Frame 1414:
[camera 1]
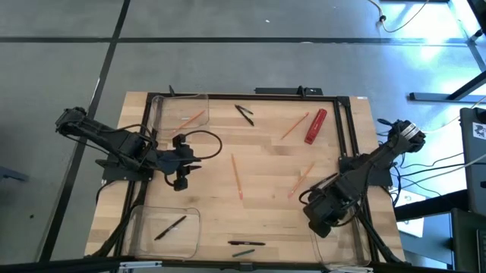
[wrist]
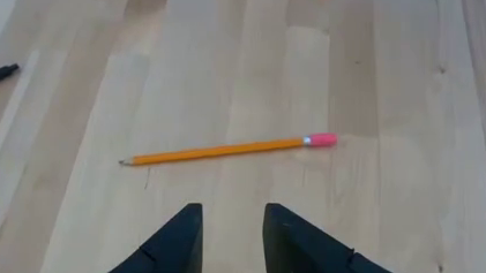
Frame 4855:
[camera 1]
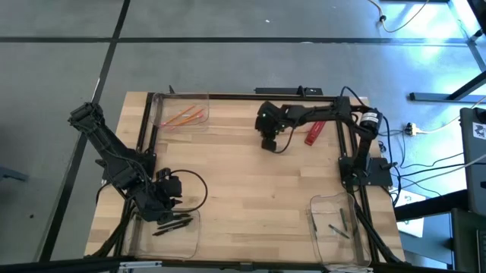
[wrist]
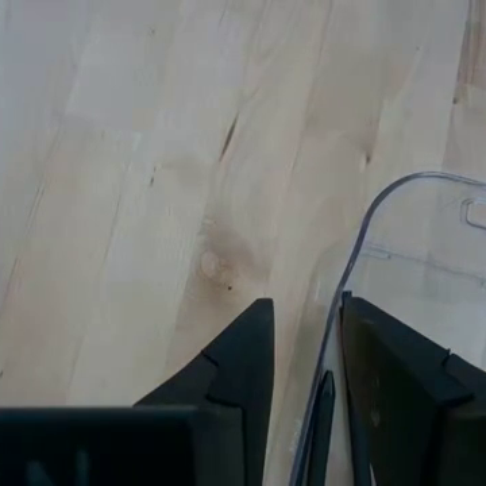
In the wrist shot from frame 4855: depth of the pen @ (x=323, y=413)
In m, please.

around 0.251 meters

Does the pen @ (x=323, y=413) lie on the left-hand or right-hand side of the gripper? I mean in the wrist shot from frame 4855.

right

